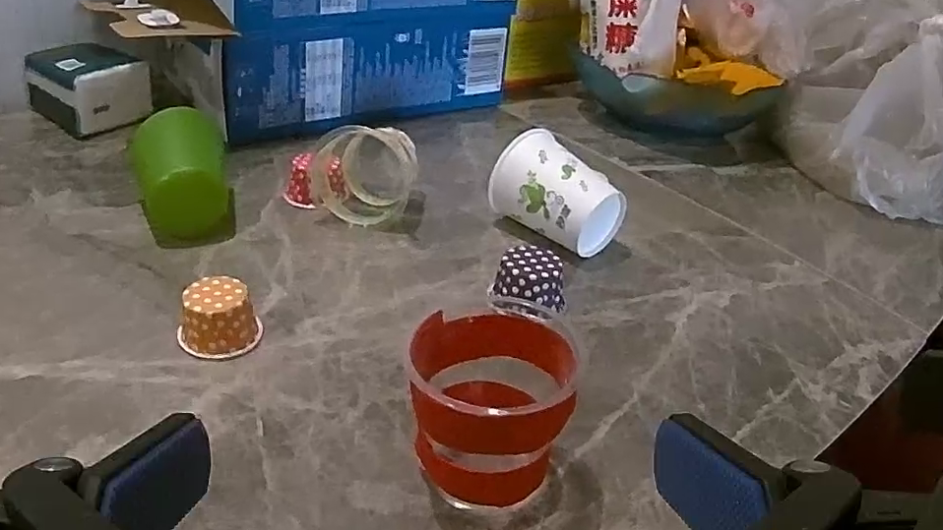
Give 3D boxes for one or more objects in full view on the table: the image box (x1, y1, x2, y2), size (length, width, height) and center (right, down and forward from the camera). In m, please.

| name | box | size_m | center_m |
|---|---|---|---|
| clear cup with red stripes | [406, 308, 584, 510] | [0.068, 0.062, 0.070] | [0.006, 0.066, 0.305] |

